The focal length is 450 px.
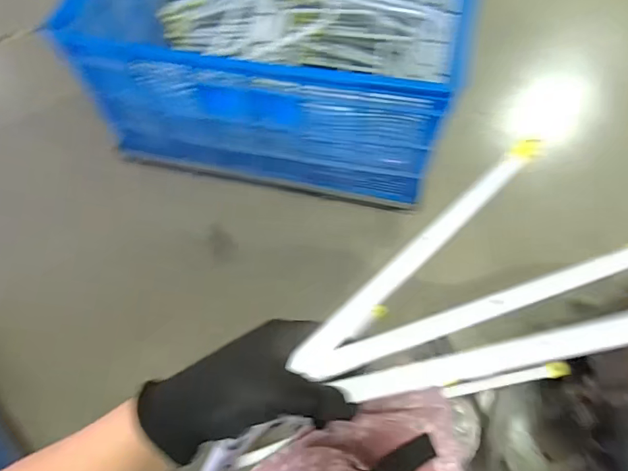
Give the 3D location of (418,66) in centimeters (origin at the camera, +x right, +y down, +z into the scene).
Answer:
(31.6, -51.9, 135.6)

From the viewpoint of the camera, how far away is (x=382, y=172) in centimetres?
143.3

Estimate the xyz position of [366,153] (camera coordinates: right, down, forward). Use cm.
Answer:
(15.7, -25.1, 135.0)

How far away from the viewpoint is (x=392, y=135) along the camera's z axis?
1.240 meters

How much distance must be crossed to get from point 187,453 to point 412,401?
475mm

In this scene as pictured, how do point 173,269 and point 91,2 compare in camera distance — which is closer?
point 91,2

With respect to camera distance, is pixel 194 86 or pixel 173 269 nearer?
pixel 194 86

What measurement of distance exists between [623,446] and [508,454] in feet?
3.209

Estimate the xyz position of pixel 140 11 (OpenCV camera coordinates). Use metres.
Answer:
(-0.606, -0.783, 1.493)

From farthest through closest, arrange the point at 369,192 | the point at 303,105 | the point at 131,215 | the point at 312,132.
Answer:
the point at 131,215 → the point at 369,192 → the point at 312,132 → the point at 303,105

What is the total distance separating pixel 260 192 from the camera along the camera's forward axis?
1.827m

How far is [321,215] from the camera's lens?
1675 millimetres

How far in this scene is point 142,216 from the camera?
1819mm

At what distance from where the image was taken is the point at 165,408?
30.9 centimetres

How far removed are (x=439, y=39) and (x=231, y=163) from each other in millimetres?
816

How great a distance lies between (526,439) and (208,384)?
1211 millimetres

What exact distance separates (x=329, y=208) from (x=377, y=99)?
0.601 meters

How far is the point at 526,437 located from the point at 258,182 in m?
1.155

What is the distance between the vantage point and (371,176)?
146.3 cm

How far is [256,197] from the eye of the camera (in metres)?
1.829

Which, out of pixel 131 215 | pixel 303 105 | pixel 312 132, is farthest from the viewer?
pixel 131 215

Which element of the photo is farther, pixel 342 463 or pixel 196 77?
pixel 196 77

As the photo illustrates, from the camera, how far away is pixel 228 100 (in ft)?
4.095
